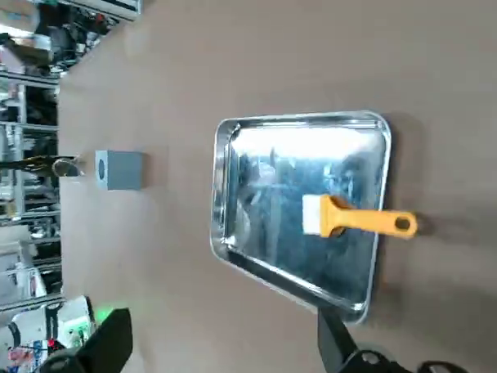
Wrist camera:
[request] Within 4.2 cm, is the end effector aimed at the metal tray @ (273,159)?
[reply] No
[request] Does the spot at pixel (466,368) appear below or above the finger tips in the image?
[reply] Below
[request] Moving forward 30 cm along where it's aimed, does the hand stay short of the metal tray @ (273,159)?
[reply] No
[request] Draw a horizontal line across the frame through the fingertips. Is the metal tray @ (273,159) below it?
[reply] No
